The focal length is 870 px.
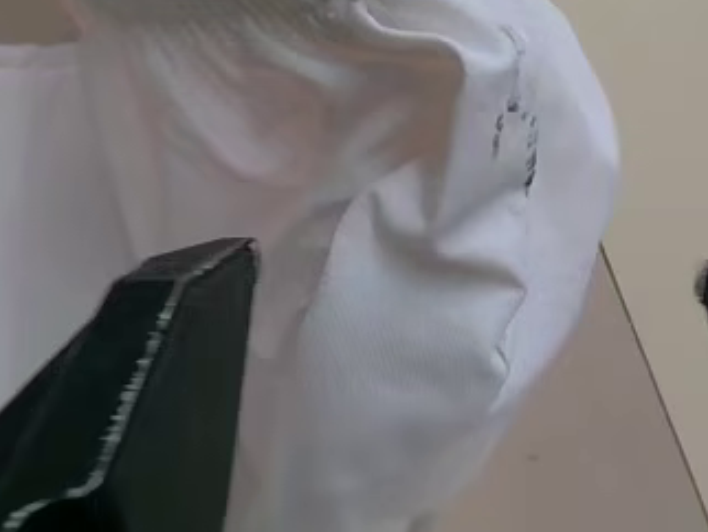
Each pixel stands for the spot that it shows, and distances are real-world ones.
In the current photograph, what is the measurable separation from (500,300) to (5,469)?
9.1 cm

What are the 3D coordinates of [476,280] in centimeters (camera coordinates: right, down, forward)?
(2.0, 0.2, 13.9)

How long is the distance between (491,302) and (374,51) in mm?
44

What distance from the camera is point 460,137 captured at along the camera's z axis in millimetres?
132

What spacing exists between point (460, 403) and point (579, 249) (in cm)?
3.7

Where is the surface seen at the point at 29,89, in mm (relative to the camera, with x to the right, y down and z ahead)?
(-102, -56, 280)

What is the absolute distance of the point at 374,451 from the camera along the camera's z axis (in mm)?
145

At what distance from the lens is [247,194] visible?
0.16 metres

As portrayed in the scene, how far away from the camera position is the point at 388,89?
0.454 feet

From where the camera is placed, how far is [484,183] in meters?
0.14

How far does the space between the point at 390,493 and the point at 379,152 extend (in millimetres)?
58

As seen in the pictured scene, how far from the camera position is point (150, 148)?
6.86 inches

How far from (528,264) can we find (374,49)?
4.4 cm

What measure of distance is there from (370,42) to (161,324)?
0.08 m

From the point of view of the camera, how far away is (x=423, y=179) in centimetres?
13.9

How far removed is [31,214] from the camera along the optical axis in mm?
267

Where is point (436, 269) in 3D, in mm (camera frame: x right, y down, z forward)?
(13, 0, 138)

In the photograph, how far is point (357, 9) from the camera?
13.3cm
